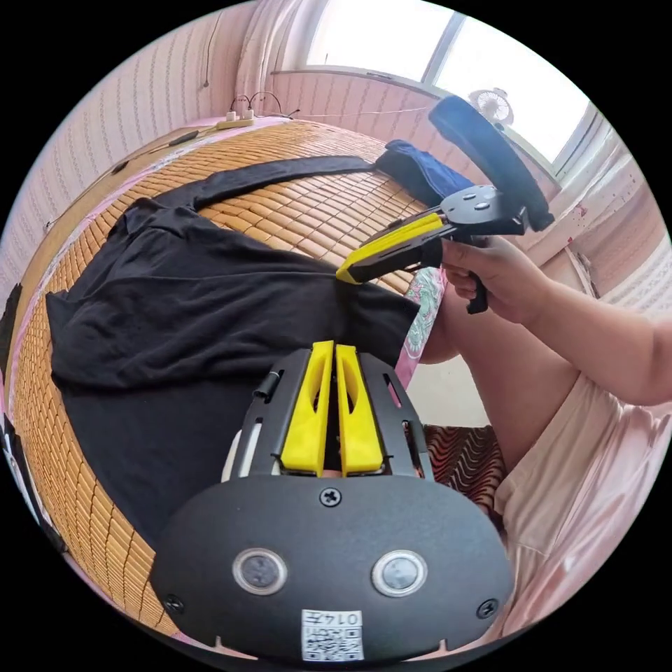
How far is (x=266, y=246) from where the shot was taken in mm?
238

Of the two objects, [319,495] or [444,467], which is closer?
[319,495]

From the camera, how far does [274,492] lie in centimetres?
4.5

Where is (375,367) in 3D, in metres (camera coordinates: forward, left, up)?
(0.101, -0.019, -0.012)

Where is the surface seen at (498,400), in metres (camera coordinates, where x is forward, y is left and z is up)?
(0.232, -0.240, -0.086)

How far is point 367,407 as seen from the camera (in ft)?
0.263

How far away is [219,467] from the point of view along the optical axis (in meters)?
0.145

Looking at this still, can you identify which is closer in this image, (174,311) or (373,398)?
(373,398)

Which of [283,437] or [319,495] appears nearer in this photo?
[319,495]

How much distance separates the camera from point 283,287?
0.217 metres

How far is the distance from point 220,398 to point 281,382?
0.124m

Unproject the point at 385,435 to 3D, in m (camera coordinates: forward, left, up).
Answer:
(0.068, -0.017, -0.034)

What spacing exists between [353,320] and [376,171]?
1.587 feet

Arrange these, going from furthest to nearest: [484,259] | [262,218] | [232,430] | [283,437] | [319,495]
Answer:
[262,218]
[232,430]
[484,259]
[283,437]
[319,495]

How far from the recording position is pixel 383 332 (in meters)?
0.228

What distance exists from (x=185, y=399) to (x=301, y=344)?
13.4 cm

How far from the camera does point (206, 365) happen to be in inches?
6.84

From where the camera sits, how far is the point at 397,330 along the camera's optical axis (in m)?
0.234

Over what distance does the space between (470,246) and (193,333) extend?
267 millimetres

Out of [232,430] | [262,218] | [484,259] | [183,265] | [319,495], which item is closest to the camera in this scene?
[319,495]

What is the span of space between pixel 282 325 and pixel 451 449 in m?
0.380

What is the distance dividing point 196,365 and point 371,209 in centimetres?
38.1

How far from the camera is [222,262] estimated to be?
0.214 m
